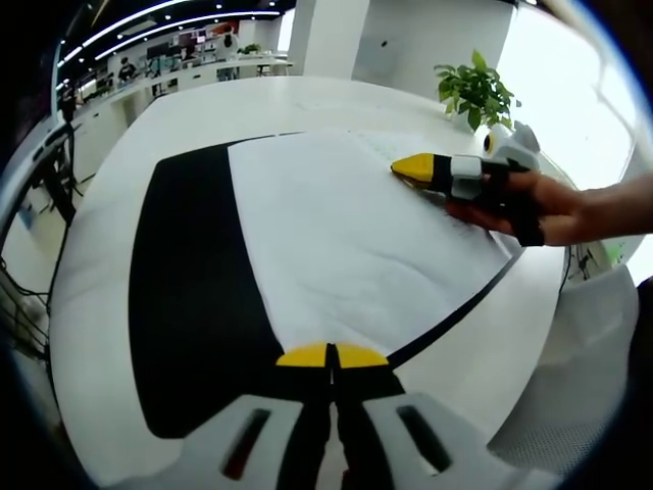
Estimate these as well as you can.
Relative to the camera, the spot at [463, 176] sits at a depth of 0.168 meters.
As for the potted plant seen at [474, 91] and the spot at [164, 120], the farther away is the potted plant seen at [474, 91].
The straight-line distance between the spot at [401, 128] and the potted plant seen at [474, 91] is 0.538 meters.
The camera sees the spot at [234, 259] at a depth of 0.149 meters.
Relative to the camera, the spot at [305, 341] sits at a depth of 0.120 meters.
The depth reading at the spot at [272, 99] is 0.434 meters.
